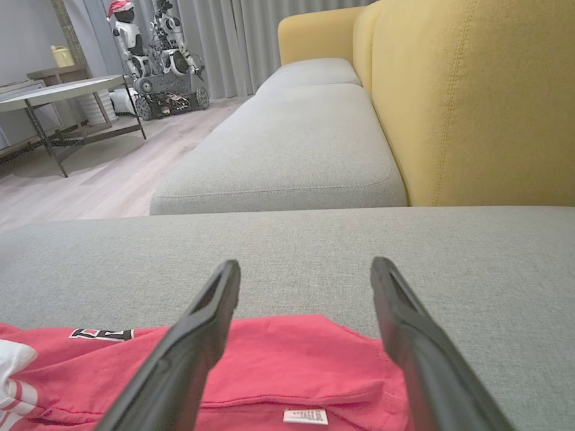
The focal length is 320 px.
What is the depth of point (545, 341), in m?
0.25
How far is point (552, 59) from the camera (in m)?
0.43
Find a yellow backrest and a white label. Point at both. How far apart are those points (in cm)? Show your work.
Yellow backrest: at (512, 58), depth ~ 44.2 cm
White label: at (313, 416), depth ~ 20.8 cm
Difference in the image plane ~ 47.0 cm
Depth difference = 44.2 - 20.8 = 23.4 cm
Total distance = sqrt(difference in the image plane**2 + depth difference**2) = sqrt(47.0**2 + 23.4**2) = 52.5 cm
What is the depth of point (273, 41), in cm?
338.7
